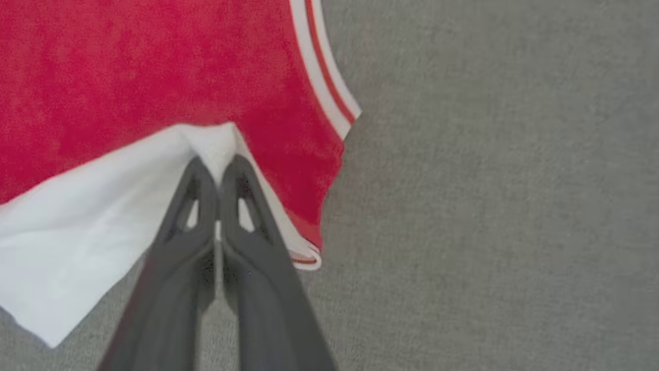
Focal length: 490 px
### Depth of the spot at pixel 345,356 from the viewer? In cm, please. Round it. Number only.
22

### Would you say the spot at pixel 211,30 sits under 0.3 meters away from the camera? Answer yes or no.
yes

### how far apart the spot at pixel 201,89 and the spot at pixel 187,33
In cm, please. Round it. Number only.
3

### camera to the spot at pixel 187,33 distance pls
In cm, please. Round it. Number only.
21

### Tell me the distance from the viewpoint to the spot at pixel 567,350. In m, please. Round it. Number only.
0.23

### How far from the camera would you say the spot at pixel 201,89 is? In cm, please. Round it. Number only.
21

